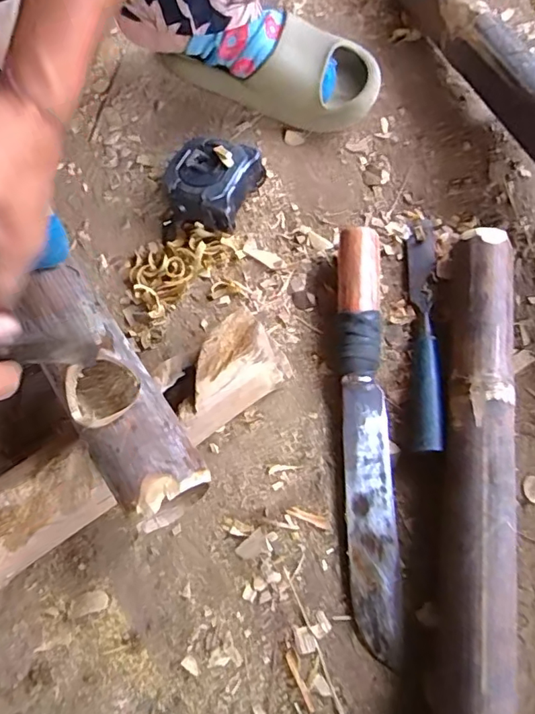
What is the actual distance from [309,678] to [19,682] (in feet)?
0.70

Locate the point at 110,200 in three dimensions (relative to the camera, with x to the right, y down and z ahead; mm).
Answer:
(-160, -160, 522)

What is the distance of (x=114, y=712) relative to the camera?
0.37 meters

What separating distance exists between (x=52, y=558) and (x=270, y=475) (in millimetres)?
185

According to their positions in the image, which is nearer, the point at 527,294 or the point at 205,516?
the point at 205,516

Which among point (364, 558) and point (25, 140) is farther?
point (364, 558)

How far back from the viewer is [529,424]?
16.95 inches

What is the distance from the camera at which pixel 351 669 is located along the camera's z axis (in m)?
0.37

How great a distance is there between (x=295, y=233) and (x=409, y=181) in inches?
5.07

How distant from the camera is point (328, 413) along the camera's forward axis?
0.43m

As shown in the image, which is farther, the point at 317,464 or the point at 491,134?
the point at 491,134

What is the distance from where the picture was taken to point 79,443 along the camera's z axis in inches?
15.35

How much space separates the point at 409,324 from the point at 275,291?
0.12m

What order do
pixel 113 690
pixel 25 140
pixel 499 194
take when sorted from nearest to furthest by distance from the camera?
1. pixel 25 140
2. pixel 113 690
3. pixel 499 194

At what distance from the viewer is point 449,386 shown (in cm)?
40.7

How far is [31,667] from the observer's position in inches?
14.99

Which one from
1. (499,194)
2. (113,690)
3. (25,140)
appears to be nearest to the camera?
(25,140)

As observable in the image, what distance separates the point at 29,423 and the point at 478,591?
0.38m

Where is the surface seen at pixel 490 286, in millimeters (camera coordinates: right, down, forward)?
(183, -58, 420)

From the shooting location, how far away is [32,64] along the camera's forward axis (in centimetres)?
26.0

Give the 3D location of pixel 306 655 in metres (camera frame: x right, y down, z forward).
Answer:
(0.028, 0.217, 0.372)

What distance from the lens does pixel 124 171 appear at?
1.747ft
